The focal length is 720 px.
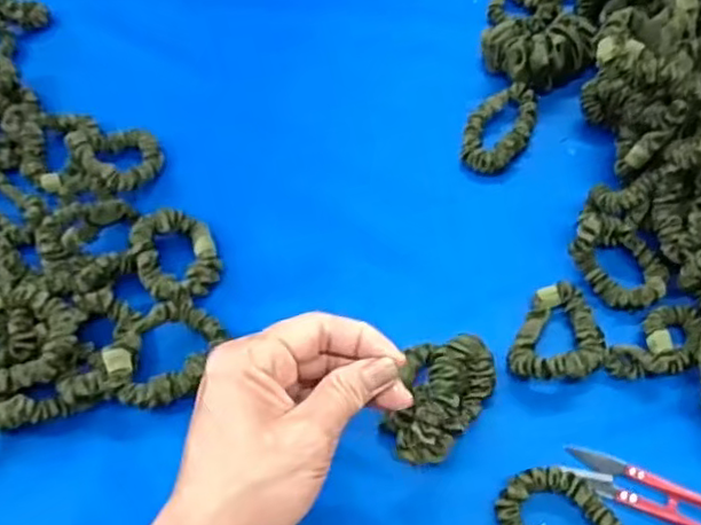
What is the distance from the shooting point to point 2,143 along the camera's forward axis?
0.593 meters

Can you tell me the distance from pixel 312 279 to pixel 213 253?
68mm

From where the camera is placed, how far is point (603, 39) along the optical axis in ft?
1.416

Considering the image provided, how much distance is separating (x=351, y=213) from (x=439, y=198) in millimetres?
69

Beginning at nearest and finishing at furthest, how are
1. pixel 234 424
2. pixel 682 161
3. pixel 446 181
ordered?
1. pixel 234 424
2. pixel 682 161
3. pixel 446 181

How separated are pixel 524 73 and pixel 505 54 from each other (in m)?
0.021

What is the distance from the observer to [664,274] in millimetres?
432

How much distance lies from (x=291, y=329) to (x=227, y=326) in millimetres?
160

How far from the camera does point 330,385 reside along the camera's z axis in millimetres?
315

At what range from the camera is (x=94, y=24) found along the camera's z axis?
2.353ft

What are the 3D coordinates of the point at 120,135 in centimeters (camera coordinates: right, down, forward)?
(-16.7, -9.3, 57.5)

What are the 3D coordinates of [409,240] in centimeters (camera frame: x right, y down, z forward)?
(4.7, -1.6, 54.1)

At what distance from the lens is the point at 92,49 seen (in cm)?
68.9

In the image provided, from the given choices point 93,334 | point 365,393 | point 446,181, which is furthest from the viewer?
point 446,181

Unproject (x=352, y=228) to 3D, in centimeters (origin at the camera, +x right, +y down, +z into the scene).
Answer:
(0.4, -2.5, 55.3)

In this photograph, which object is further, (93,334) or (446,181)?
(446,181)

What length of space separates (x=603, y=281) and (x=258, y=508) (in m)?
0.272

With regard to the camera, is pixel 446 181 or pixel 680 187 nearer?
pixel 680 187

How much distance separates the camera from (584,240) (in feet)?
1.402

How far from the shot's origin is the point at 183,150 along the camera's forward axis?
23.04 inches

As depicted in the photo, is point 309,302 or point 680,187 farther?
point 309,302

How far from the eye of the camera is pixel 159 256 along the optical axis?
504 millimetres

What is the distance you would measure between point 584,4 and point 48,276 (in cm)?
45.6
